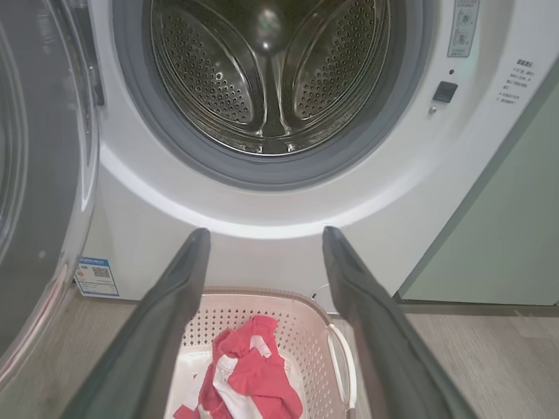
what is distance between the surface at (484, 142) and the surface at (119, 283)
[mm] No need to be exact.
624
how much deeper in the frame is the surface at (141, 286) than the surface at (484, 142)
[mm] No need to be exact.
158
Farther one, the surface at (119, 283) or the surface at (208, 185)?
surface at (119, 283)
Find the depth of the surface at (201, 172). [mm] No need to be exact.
404
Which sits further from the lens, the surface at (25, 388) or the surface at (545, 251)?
surface at (545, 251)
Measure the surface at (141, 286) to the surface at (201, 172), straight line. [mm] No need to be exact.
275
